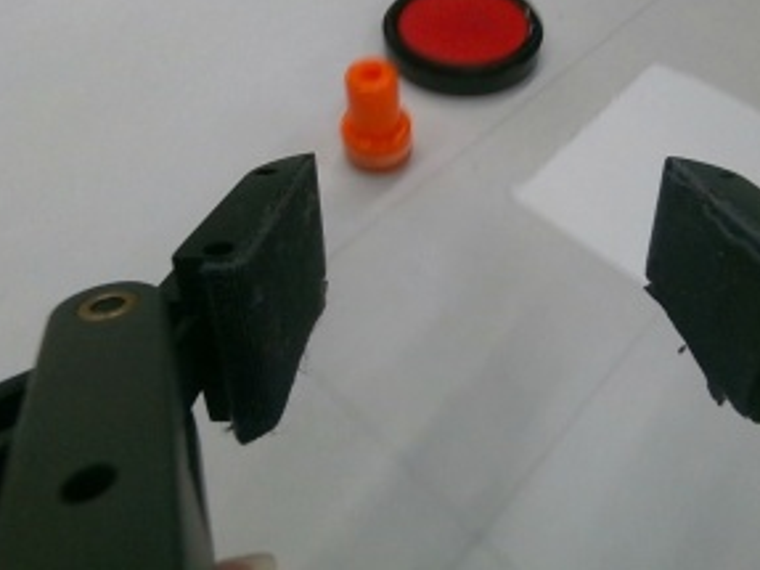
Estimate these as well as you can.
| width of the stamp located at 374,117 in scene | 2.4 cm |
| object length the stamp located at 374,117 | 3.9 cm |
